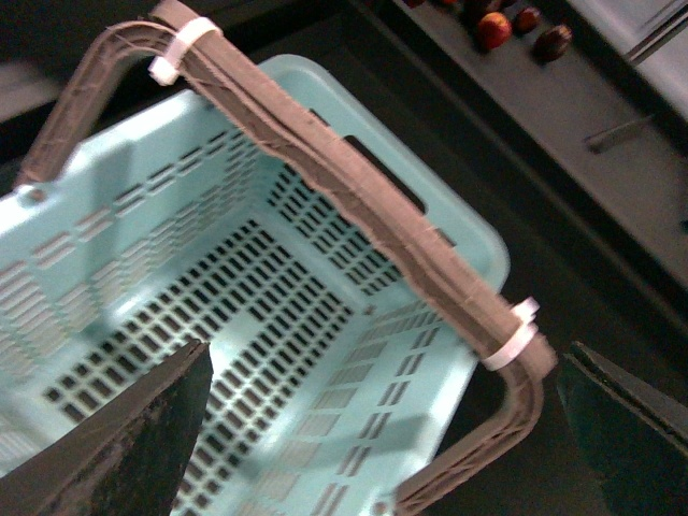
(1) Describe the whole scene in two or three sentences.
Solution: A pale mint-green plastic basket with slotted sides and base sits empty on a dark surface. A brown strip with white fastenings arches over it, and dark gripper fingers show at the lower left and right edges. Some small round red and dark objects are blurred in the background at the top.
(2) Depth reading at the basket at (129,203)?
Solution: Approx. 12.2 inches.
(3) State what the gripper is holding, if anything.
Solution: Nothing that can be seen
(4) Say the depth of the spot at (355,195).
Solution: Approx. 7.8 inches.
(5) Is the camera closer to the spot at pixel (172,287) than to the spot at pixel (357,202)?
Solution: No.
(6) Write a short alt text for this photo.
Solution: Pale green slotted basket with brown handle
